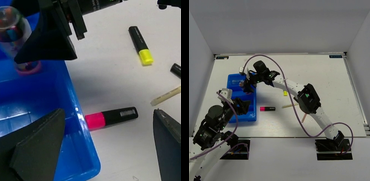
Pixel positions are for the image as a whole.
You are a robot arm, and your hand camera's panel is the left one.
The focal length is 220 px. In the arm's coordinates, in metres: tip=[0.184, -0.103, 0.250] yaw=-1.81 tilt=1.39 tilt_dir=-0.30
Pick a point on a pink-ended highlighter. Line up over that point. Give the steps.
Pink-ended highlighter: pixel (120, 115)
Where the gripper would land: (61, 166)
Offset right in the picture ≈ 0.095 m
Offset up in the picture ≈ 0.096 m
Picture right, in the arm's axes = (cos(yaw), sin(yaw)) = (cos(-1.81), sin(-1.81)) = (-0.237, -0.972)
Picture up, in the arm's axes = (-sin(yaw), cos(yaw)) = (0.972, -0.237)
Move = offset right × picture right + offset up × picture up = 0.095 × (-0.237, -0.972) + 0.096 × (0.972, -0.237) = (0.071, -0.115) m
New position = tip + move = (0.184, -0.103) + (0.071, -0.115) = (0.255, -0.218) m
Length of the move = √(0.071² + (-0.115)²) = 0.135 m
Lined up before moving (within 0.02 m)? 0.135 ≥ 0.02, so no
